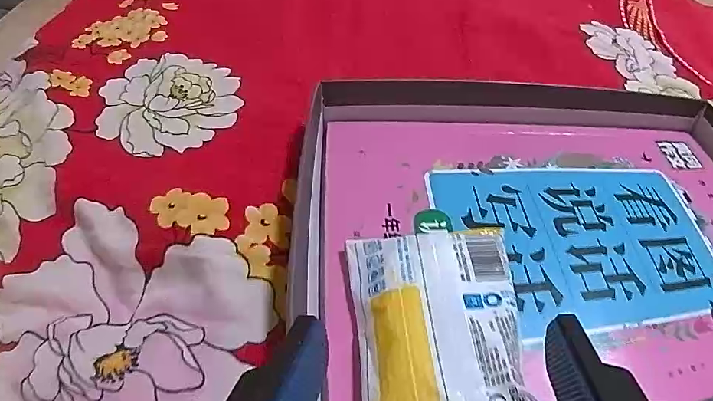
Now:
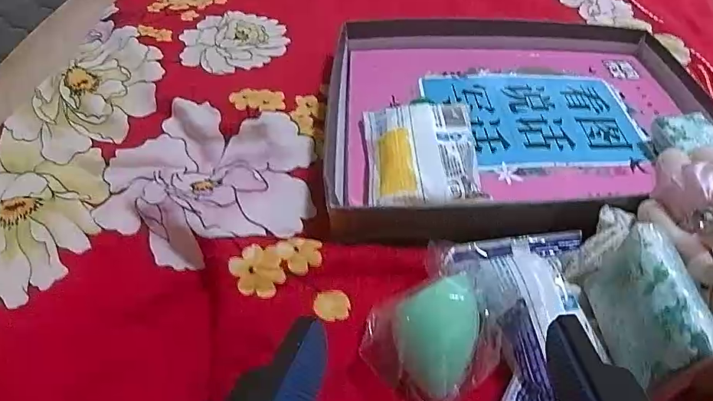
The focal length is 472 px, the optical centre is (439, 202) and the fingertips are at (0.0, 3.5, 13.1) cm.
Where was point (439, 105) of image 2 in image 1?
[462, 233]
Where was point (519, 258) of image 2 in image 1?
out of view
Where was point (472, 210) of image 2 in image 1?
out of view
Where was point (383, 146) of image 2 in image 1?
[381, 318]
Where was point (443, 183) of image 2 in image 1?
[482, 399]
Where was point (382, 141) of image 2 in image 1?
[379, 306]
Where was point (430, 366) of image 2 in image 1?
out of view
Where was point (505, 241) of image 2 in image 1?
out of view
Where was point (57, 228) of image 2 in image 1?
out of view
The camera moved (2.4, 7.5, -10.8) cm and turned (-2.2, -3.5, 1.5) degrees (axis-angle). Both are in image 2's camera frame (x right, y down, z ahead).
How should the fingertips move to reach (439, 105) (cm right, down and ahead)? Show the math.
Same point in image 1: (462, 233)
Lens distortion: small
With the camera's turn undone = (462, 233) rotated by (2.2, 3.5, -1.5) degrees = (492, 214)
Disparity in y = 214 − 105 = 109 px
Pixels from centre = 214 − 202 = 12 px
Depth = (focal length × move down − pixels from centre × move ahead) / disparity = (472 × 7.5 − 12 × (-10.8)) / 109 = (3540 − (-129.6)) / 109 = 3669.6 / 109 = 33.7 cm
Right of the camera ≈ 0.0 cm
Down from the camera ≈ -7.1 cm
From the fingertips = (right, down, depth) − fingertips = (0.0, -7.1, 33.7) − (0.0, 3.5, 13.1) = (0.0, -10.6, 20.6) cm
Would closing now pinch that exact spot? no
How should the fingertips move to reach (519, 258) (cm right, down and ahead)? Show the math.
Same point in image 1: out of view, so can't triangulate
Estimated depth ≈ 23.7 cm
Right of the camera = (x − centre x) × depth / focal length = (519 − 439) × 23.7 / 472 = 4.0 cm
Down from the camera = (y − centre y) × depth / focal length = (258 − 202) × 23.7 / 472 = 2.8 cm
From the fingertips = (right, down, depth) − fingertips = (4.0, 2.8, 23.7) − (0.0, 3.5, 13.1) = (4.0, -0.7, 10.6) cm
Would closing now pinch that exact spot? no
